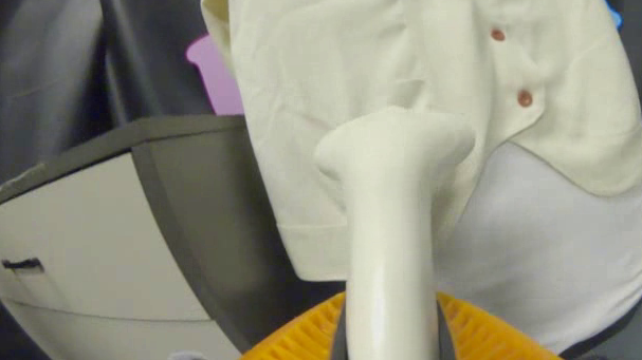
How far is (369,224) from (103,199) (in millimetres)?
209

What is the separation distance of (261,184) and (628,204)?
391 millimetres

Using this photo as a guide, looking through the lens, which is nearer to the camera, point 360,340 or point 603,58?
point 360,340

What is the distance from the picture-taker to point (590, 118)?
0.829 feet

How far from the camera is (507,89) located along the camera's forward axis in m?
0.276

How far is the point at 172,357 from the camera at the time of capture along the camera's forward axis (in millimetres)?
267

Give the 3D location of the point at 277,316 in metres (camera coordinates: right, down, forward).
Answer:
(-0.046, 0.146, 0.302)

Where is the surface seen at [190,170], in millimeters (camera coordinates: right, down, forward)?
(-100, -6, 252)

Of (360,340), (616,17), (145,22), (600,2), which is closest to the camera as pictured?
(360,340)

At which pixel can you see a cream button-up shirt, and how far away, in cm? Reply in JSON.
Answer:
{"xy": [387, 1], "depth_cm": 29.0}

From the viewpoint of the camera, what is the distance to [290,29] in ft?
1.026

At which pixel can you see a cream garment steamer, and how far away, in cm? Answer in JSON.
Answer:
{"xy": [391, 266], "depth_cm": 12.2}

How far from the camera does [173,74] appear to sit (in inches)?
30.07

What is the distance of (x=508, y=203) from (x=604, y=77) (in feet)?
0.590

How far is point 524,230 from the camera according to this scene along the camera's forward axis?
286mm

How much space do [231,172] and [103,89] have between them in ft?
2.163

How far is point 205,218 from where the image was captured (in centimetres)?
25.6

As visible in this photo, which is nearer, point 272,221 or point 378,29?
point 378,29

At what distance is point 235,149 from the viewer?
326 millimetres

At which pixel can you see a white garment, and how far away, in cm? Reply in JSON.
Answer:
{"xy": [556, 243], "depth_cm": 27.7}
